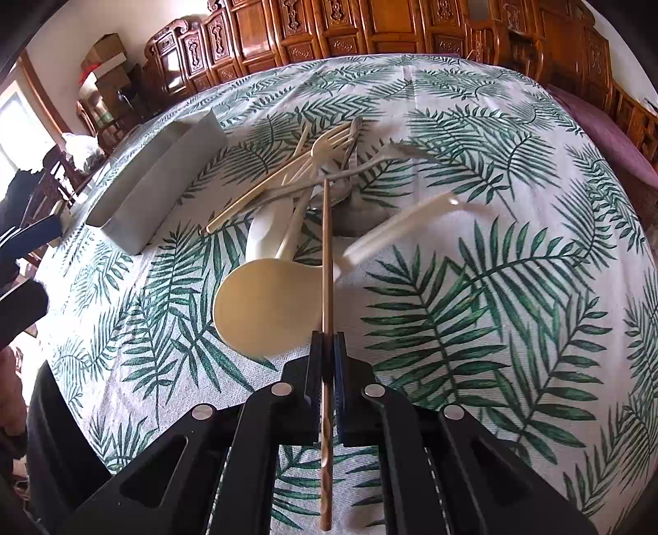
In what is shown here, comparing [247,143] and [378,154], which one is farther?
[247,143]

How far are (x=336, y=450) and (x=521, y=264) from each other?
0.153m

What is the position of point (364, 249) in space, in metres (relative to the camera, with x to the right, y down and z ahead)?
(0.020, -0.016, 0.138)

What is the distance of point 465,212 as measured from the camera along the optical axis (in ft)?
0.507

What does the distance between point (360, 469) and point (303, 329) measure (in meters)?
0.079

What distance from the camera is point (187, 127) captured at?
11.37 inches

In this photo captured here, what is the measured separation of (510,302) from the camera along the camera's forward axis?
119mm

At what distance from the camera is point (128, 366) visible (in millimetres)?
153

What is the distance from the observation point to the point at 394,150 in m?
0.200

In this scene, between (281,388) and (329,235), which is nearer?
(281,388)

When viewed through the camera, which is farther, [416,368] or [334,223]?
[334,223]

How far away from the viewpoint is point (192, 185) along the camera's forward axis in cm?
25.3

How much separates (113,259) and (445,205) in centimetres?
35.9

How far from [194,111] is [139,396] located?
0.633 meters

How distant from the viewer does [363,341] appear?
130 millimetres

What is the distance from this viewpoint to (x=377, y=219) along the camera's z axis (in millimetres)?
166

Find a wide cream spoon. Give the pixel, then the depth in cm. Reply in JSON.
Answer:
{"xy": [267, 308], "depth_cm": 13.1}

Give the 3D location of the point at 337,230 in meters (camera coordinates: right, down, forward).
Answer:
(0.007, -0.032, 0.168)

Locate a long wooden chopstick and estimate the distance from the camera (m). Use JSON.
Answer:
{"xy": [327, 255], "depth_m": 0.139}
